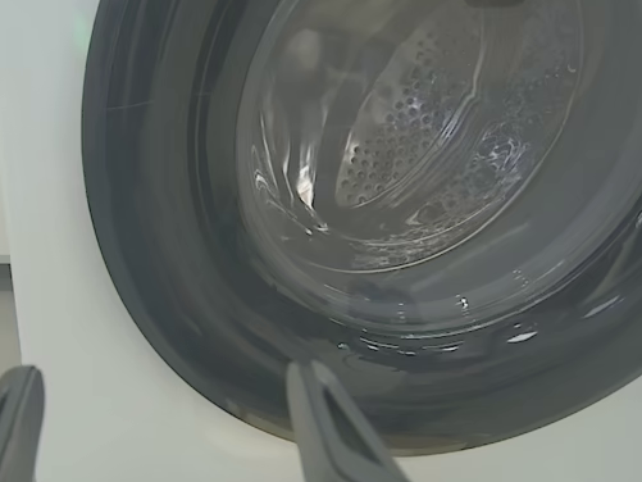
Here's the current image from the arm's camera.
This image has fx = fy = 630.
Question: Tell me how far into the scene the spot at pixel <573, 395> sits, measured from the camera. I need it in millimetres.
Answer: 518 mm

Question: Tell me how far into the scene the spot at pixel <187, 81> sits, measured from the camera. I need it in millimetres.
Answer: 376 mm

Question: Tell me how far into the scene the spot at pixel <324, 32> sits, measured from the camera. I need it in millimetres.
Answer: 433 mm

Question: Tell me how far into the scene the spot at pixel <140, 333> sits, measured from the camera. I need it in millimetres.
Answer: 431 mm

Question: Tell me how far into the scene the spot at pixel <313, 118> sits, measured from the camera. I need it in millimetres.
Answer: 462 mm

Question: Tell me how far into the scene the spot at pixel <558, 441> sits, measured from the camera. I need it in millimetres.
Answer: 606 mm

